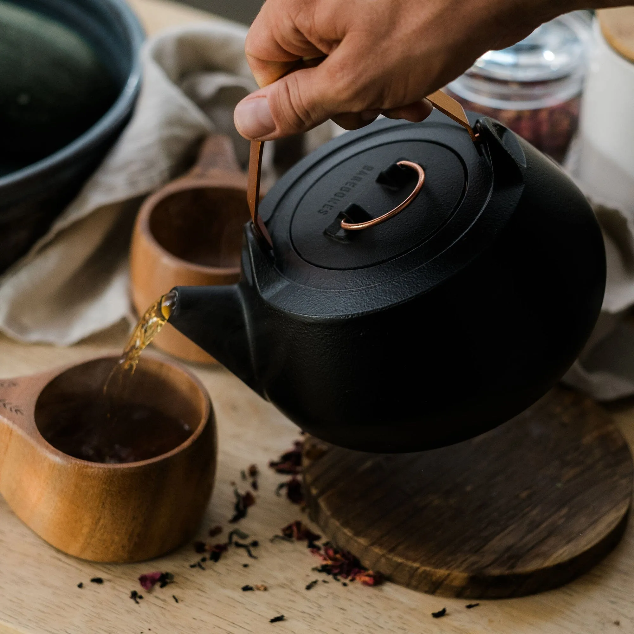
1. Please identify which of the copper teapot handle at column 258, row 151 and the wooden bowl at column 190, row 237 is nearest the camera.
copper teapot handle
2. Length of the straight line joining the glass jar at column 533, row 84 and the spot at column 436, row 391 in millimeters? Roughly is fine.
298
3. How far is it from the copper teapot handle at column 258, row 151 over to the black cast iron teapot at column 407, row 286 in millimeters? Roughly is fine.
91
